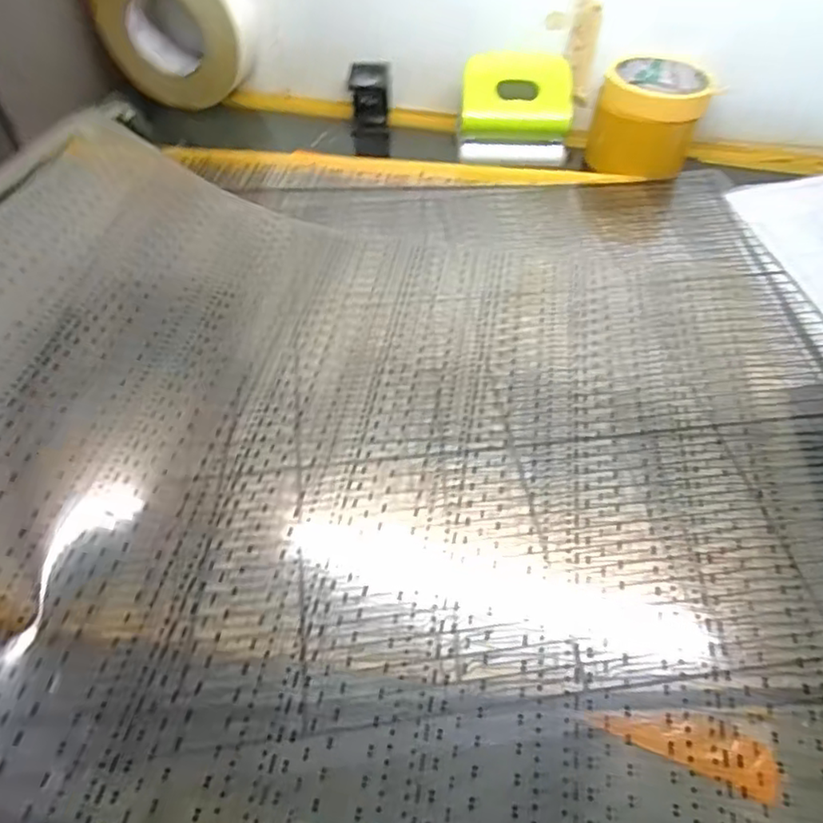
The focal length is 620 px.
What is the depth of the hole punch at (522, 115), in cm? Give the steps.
Opposite edges: (459, 111), (573, 111)
Actual span: about 10.5 cm
Span in pixels = 573 - 459 = 114 px
Distance from the camera = focal length * actual span / span in pixels = 620 * 10.5 / 114 = 57.1 cm
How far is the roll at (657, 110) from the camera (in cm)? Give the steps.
Opposite edges: (666, 57), (634, 177)
Actual span: about 11.3 cm
Span in pixels = sqrt((666 - 634)^2 + (177 - 57)^2) = 124 px
Distance from the camera = focal length * actual span / span in pixels = 620 * 11.3 / 124 = 56.5 cm
